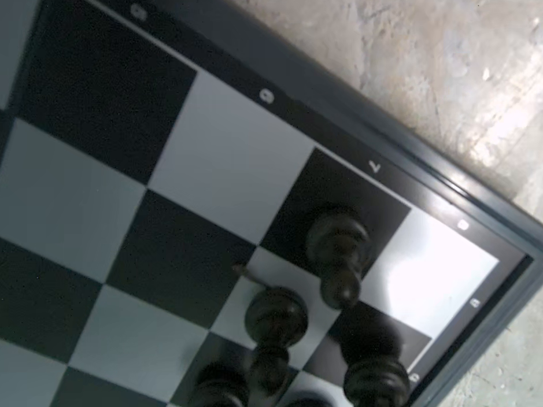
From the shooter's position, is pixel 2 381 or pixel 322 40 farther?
pixel 2 381

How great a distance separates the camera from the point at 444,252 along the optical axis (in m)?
0.092

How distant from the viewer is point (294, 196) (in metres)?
0.093

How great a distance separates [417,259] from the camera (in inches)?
3.68

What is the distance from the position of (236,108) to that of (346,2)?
37mm

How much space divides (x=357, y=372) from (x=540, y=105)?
84 mm

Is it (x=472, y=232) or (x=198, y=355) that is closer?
(x=472, y=232)

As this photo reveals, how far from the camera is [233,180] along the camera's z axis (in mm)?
93

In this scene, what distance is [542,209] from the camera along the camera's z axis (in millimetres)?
103

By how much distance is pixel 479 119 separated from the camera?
97 millimetres

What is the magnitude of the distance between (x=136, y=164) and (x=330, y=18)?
5.5 centimetres

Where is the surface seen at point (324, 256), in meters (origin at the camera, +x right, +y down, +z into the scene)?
(0.012, 0.011, 0.087)

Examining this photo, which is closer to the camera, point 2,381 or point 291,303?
point 291,303

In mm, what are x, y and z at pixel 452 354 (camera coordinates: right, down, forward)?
(51, 40, 101)

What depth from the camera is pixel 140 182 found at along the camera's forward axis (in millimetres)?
97

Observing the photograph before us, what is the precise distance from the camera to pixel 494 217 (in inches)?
3.36

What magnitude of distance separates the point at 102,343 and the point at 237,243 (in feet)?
0.150

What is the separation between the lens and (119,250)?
104 mm

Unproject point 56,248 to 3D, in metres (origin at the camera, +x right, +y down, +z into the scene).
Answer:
(-0.048, 0.010, 0.107)

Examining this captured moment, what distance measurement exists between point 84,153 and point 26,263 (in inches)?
1.24

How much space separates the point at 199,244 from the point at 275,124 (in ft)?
0.110
